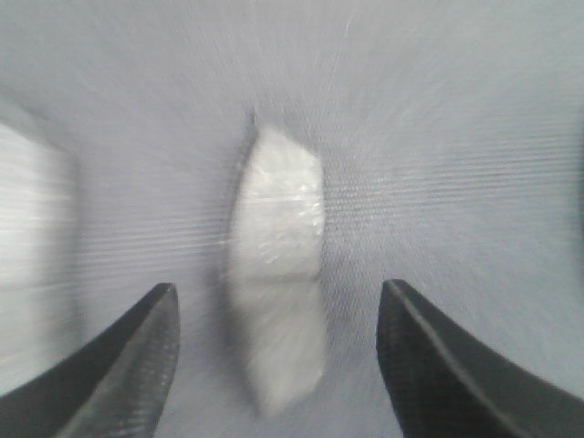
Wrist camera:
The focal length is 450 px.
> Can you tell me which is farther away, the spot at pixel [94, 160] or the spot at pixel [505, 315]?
spot at pixel [505, 315]
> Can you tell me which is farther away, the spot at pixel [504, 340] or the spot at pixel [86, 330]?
spot at pixel [504, 340]
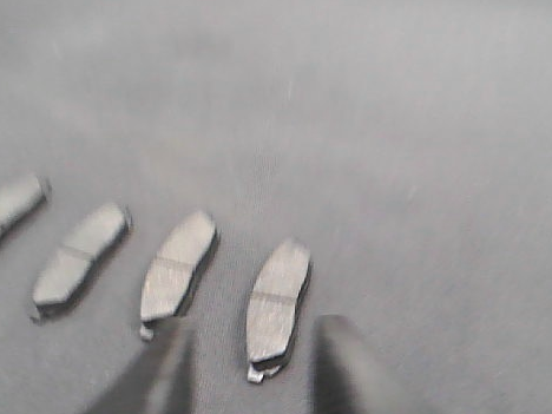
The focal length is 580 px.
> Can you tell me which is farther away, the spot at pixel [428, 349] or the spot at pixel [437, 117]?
spot at pixel [437, 117]
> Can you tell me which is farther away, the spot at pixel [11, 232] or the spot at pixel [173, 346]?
spot at pixel [11, 232]
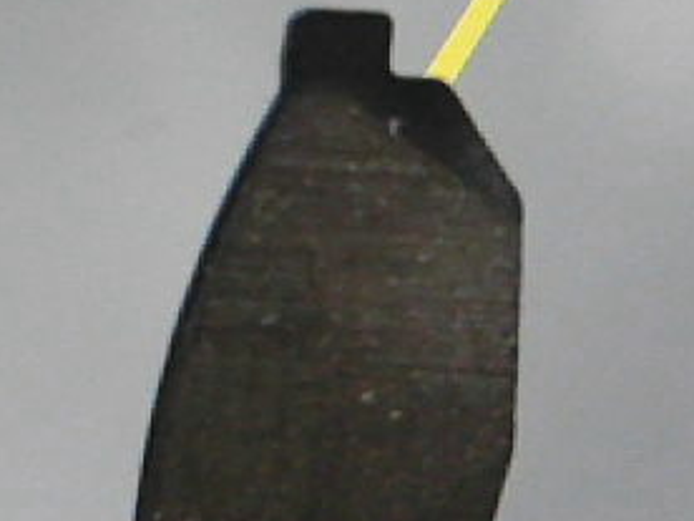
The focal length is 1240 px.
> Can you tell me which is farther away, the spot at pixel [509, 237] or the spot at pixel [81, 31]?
spot at pixel [81, 31]
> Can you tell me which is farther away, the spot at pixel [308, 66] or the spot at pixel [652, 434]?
spot at pixel [652, 434]
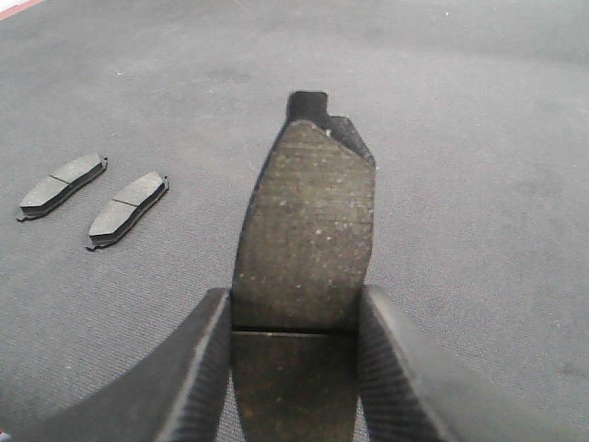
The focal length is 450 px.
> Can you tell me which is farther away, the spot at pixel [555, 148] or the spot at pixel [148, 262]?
spot at pixel [555, 148]
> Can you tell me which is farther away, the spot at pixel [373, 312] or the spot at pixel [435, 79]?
spot at pixel [435, 79]
